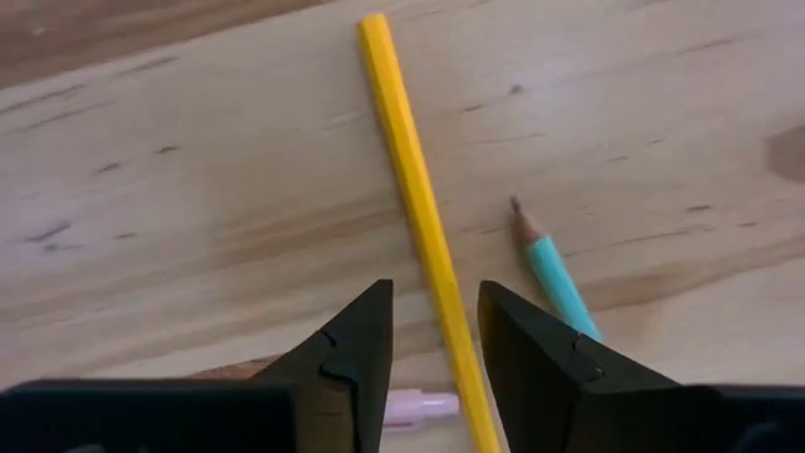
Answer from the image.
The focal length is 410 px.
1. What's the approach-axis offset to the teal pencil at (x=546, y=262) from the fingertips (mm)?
6 mm.
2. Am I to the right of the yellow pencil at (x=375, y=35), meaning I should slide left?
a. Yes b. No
a
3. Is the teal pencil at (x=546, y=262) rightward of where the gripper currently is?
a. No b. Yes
b
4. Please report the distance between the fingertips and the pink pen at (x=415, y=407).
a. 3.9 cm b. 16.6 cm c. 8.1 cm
a
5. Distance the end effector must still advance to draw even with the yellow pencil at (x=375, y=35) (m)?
0.010 m.
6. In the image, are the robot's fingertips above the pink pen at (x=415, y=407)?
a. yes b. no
a
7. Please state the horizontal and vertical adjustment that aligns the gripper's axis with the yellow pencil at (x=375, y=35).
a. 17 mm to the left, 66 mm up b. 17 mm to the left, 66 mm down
a
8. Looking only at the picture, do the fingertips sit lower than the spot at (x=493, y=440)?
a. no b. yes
a
